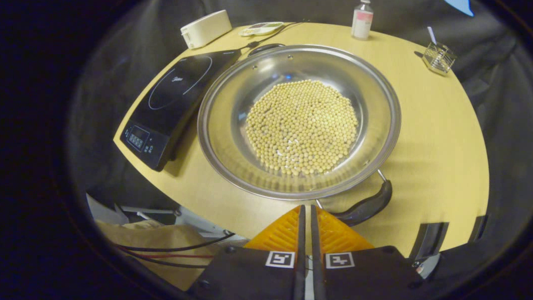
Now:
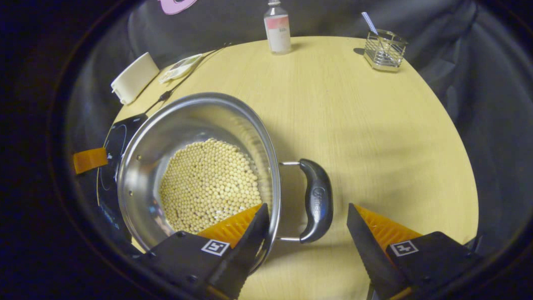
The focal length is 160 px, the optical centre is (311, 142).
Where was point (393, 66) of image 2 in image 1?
[443, 71]
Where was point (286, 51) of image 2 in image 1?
[364, 38]
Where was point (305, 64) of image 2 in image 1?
[380, 52]
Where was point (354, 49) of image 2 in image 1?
[415, 52]
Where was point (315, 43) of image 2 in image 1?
[385, 39]
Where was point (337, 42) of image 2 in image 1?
[402, 43]
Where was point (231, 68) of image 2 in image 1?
[319, 40]
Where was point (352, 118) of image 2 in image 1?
[414, 95]
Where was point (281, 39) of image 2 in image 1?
[364, 29]
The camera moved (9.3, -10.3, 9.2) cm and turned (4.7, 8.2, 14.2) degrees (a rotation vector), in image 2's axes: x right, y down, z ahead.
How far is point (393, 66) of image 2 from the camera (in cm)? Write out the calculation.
Same point in image 1: (443, 71)
Lens distortion: too large to triangulate
Depth by eye: about 32.0 cm
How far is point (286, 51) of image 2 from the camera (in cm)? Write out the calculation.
Same point in image 1: (364, 38)
Lens distortion: too large to triangulate
Depth by eye: about 38.7 cm
